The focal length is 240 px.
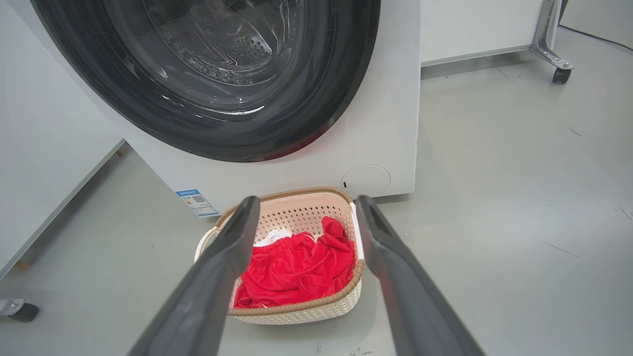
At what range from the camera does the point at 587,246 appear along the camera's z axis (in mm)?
432

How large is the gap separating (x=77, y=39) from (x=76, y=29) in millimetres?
15

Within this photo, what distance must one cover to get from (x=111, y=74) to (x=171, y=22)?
133 mm

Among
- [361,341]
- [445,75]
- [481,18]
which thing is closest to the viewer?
[361,341]

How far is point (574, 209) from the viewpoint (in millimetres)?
484

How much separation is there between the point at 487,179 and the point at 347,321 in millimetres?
474

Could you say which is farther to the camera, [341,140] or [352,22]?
[341,140]

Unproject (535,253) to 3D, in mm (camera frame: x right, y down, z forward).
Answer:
(411, 105, 448)

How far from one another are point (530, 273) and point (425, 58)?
79.0 cm

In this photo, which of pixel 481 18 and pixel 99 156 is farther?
pixel 99 156

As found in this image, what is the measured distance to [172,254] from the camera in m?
0.666

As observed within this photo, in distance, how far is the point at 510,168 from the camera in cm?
59.3

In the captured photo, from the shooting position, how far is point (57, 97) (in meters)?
0.845

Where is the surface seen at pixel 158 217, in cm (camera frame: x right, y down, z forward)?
(-53.5, 6.5, 80.1)

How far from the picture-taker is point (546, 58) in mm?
788

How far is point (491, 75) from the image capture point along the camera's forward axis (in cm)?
90.4

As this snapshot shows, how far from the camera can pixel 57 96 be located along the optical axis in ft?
2.774

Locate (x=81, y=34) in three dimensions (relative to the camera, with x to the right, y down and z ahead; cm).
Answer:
(-35.8, -24.7, 34.1)

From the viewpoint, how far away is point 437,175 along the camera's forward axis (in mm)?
639

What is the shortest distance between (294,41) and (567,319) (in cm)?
61.6

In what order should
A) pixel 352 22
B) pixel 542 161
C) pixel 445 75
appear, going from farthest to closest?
pixel 445 75 > pixel 542 161 > pixel 352 22

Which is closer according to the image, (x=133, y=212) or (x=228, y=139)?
(x=228, y=139)

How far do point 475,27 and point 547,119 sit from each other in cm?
39.3
